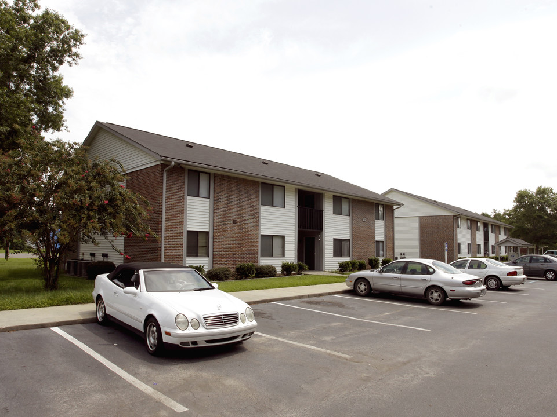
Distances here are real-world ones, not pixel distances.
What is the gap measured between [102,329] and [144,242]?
993cm

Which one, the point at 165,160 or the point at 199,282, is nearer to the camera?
the point at 199,282

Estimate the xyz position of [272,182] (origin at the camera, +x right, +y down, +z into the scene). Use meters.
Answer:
(-0.34, -1.45, 21.49)

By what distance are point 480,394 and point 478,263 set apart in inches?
572

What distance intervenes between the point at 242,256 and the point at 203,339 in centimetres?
1362

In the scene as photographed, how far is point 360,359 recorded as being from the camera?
6118mm

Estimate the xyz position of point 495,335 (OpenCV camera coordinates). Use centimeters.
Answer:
(452, 265, 789)

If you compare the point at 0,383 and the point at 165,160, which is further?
the point at 165,160

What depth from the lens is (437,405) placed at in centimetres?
433

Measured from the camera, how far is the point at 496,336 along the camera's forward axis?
7.79 m

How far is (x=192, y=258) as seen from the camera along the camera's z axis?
17.5 meters

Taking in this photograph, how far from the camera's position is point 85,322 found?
851 centimetres

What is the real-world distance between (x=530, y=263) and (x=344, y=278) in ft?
43.3

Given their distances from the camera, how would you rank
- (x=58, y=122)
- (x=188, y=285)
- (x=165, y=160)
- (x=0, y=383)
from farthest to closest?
1. (x=58, y=122)
2. (x=165, y=160)
3. (x=188, y=285)
4. (x=0, y=383)

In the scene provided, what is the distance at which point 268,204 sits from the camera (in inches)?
842

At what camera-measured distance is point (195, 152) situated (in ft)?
68.0

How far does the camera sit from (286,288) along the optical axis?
14.8 metres

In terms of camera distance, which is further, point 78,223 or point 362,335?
point 78,223

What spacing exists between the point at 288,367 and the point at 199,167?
1320 cm

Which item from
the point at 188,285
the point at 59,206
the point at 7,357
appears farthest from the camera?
the point at 59,206

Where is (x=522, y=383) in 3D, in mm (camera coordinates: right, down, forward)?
(3258, 2336, 5045)

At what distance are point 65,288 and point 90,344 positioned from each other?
7.70 meters

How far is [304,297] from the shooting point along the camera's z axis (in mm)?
13010
